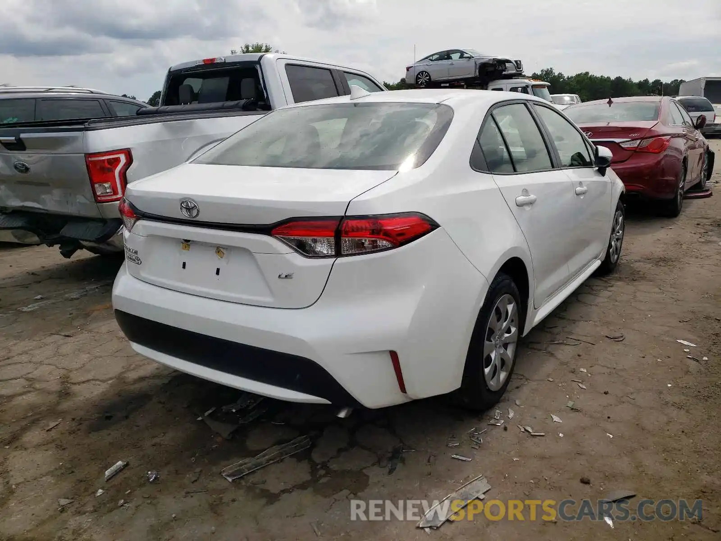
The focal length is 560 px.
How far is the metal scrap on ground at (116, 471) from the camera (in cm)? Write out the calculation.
Opposite edges: (104, 479), (127, 461)
Real size: about 13.2 cm
Apparent size = sqrt((127 - 104)^2 + (479 - 461)^2) = 29 px
Distance from the camera = focal length * real size / apparent size = 560 * 13.2 / 29 = 254.9 cm
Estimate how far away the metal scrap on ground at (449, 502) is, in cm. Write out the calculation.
Opposite edges: (418, 527), (487, 480)
Real size: about 34.5 cm
Apparent size = sqrt((487 - 418)^2 + (527 - 480)^2) = 83 px
Distance from the camera = focal length * real size / apparent size = 560 * 34.5 / 83 = 232.8 cm
